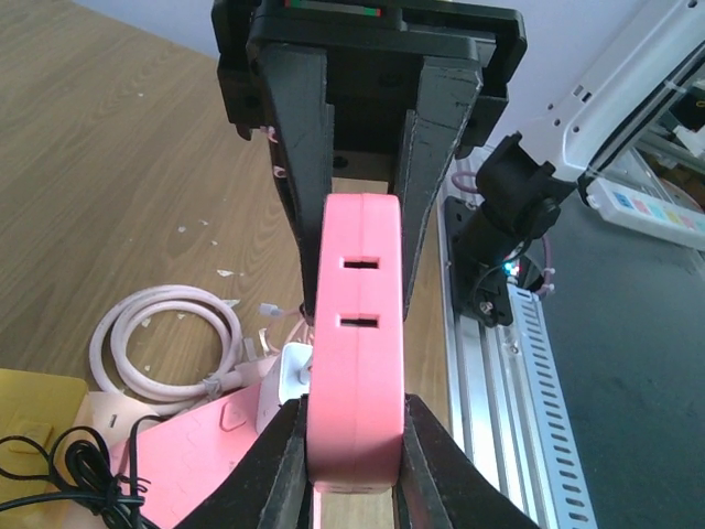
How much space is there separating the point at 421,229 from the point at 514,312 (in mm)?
405

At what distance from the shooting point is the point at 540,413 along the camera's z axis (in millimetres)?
406

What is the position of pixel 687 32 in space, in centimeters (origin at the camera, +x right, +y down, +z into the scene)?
(25.8, -18.1, 32.8)

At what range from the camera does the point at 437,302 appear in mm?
459

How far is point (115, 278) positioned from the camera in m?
0.34

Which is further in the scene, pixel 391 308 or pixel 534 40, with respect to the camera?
pixel 534 40

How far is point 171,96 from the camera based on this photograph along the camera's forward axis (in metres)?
0.53

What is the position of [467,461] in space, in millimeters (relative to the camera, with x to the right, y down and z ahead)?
(17, 29, 64)

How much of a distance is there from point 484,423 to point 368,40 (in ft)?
1.12

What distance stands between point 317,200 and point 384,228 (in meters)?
0.04

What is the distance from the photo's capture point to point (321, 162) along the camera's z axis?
12.3 centimetres

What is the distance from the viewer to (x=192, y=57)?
609 mm

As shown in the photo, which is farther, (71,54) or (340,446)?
(71,54)

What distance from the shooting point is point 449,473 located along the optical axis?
0.06 metres

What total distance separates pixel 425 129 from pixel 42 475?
197 mm

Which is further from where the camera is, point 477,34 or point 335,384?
point 477,34

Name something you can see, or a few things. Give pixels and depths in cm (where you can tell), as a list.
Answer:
- coiled pale pink cable (165, 342)
- plug (289, 375): 23.4 cm

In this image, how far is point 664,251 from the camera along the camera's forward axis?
739 mm
